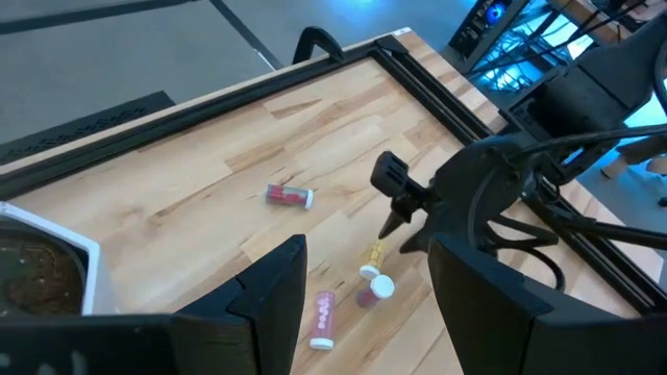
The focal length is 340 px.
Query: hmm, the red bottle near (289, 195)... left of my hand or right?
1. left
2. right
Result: 1
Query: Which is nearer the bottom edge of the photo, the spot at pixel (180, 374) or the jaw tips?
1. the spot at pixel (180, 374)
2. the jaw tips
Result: 1
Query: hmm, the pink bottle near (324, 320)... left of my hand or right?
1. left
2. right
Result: 1
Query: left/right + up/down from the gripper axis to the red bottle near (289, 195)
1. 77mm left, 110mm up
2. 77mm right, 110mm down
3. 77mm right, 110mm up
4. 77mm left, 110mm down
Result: 4
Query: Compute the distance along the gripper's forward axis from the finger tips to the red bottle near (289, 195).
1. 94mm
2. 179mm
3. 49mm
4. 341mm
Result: 4
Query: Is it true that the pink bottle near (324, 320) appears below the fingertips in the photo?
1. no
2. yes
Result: 2
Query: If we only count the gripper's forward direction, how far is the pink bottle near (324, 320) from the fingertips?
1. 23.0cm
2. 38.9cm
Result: 1
